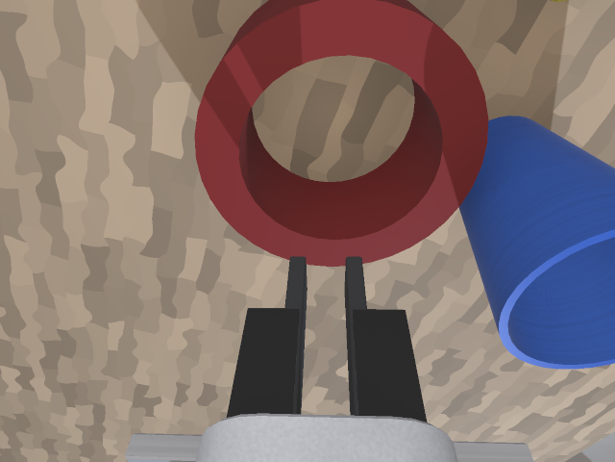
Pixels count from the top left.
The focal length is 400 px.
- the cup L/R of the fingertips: Right.
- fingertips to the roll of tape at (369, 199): 5.9 cm.
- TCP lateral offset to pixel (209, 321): Left by 7.9 cm.
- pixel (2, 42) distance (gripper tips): 16.7 cm.
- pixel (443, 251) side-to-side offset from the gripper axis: Right by 7.3 cm.
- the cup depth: 12.7 cm.
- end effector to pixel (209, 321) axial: 7.2 cm.
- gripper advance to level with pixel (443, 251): 7.9 cm.
